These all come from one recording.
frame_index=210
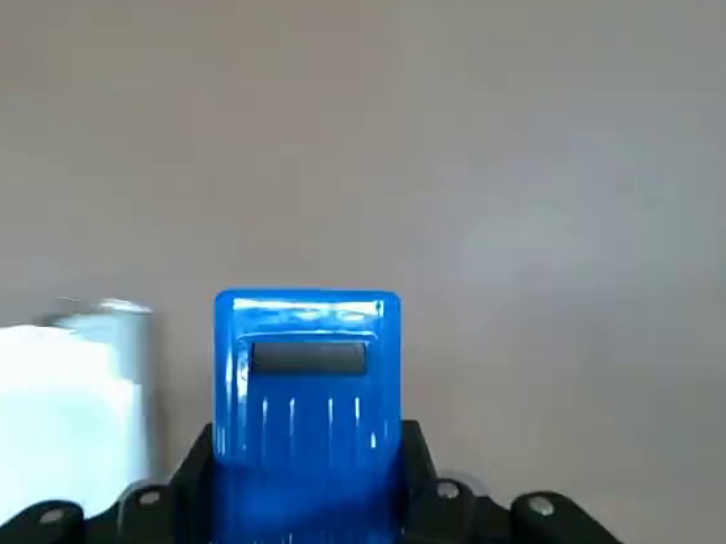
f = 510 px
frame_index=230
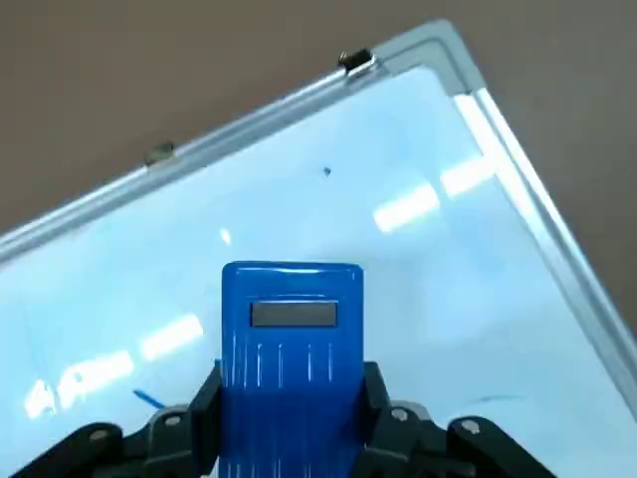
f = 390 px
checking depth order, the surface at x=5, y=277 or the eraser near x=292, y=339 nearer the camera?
The eraser near x=292, y=339.

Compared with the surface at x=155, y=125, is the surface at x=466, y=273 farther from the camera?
No.

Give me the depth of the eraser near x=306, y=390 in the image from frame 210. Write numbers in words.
One hundred thirty-two millimetres.

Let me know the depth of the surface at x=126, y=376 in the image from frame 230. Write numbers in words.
Two hundred three millimetres.

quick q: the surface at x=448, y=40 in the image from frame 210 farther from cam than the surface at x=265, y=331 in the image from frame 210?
Yes.

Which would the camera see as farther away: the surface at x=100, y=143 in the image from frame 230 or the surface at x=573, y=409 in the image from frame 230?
The surface at x=100, y=143 in the image from frame 230.

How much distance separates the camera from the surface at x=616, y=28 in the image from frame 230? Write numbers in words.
Two hundred eleven millimetres.

